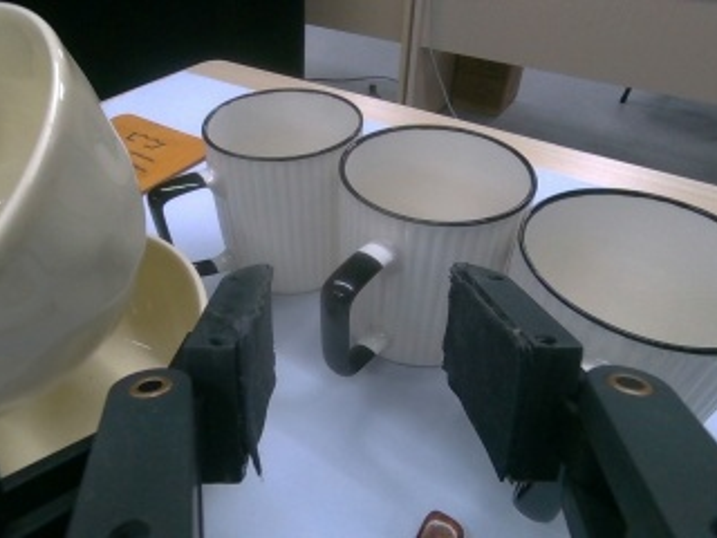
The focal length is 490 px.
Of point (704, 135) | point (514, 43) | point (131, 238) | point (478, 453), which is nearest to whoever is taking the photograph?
point (131, 238)

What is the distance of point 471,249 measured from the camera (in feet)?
0.650

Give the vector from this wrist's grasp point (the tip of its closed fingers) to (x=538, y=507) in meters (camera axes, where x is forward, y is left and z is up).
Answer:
(0.057, -0.061, -0.074)

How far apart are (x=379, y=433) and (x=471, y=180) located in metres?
0.134

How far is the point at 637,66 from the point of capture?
4.654 feet

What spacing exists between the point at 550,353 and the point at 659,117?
2.426 meters

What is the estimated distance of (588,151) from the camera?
6.120 feet

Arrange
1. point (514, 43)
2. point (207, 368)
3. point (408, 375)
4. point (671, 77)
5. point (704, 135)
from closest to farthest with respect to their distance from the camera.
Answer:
point (207, 368) → point (408, 375) → point (671, 77) → point (514, 43) → point (704, 135)

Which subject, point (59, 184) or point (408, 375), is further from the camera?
point (408, 375)

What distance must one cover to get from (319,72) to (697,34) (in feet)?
5.195

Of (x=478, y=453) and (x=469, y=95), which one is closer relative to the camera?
(x=478, y=453)

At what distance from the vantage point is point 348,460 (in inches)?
8.55

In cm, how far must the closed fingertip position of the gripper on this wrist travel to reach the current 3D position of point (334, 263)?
17.2

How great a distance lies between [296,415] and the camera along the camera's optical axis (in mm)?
233

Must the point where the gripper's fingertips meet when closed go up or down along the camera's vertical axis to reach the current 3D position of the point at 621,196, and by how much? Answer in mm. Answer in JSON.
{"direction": "up", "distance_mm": 37}

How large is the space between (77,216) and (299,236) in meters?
0.160

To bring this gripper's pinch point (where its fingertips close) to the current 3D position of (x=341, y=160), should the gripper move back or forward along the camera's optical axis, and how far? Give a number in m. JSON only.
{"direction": "forward", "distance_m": 0.112}

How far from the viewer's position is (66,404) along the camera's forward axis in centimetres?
19.2

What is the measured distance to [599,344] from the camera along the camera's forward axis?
0.518ft

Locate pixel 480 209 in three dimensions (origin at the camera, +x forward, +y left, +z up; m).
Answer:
(0.256, -0.062, 0.031)

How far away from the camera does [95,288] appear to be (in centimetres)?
11.3

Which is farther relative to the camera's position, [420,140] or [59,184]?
[420,140]

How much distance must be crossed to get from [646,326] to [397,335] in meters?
0.109

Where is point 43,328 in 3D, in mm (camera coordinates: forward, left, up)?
(101, 69, -13)

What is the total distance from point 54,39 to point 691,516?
14.8cm

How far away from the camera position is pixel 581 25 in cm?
142.5

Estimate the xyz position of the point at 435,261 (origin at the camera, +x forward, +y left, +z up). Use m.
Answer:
(0.201, -0.031, 0.003)
